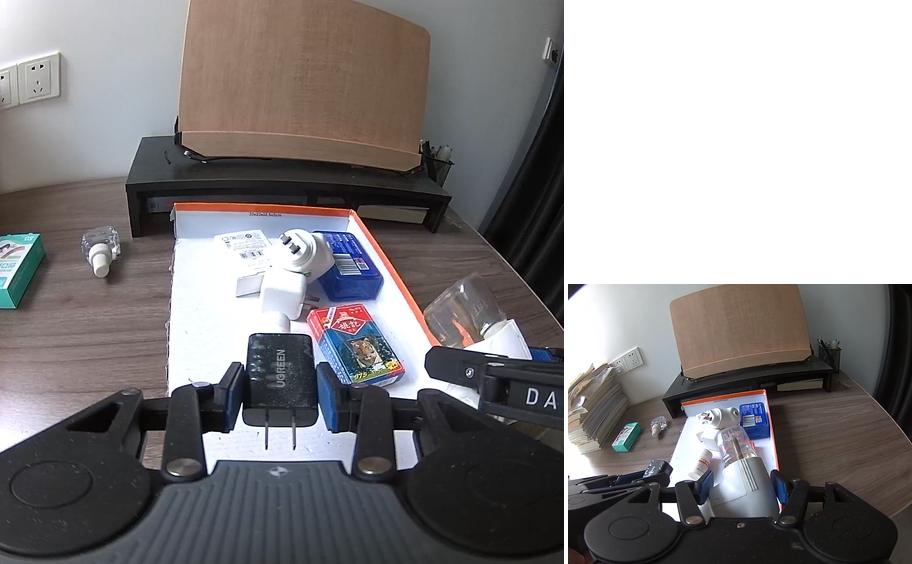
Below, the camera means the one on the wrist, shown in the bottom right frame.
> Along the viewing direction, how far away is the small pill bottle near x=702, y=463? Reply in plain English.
Maybe 282 millimetres.
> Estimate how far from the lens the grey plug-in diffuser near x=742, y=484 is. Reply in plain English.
That's 107 millimetres.
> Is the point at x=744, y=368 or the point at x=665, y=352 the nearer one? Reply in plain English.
The point at x=744, y=368, it seems.
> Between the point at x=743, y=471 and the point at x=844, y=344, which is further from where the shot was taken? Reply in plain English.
the point at x=844, y=344
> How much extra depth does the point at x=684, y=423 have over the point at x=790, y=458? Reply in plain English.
The point at x=684, y=423 is 152 millimetres farther back.
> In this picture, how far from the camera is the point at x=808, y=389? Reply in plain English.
Roughly 442 millimetres.
